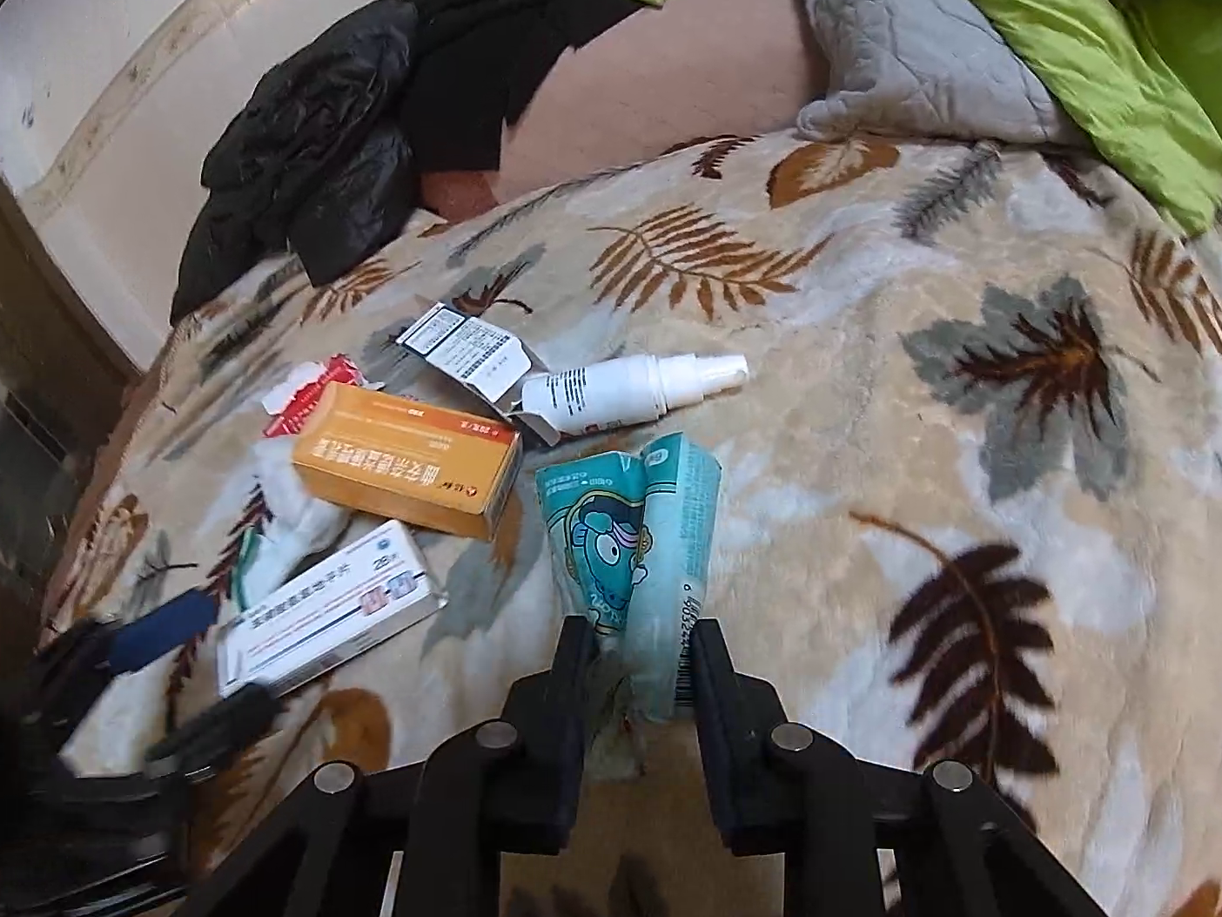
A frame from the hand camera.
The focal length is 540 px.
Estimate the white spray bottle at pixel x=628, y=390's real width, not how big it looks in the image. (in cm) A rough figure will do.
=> 3
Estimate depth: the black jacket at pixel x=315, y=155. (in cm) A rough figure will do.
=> 41
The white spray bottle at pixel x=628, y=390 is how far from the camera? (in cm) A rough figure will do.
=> 22
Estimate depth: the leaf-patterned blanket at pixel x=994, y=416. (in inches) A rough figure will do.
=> 7
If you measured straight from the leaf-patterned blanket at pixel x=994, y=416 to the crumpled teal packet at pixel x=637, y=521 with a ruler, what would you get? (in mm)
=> 160
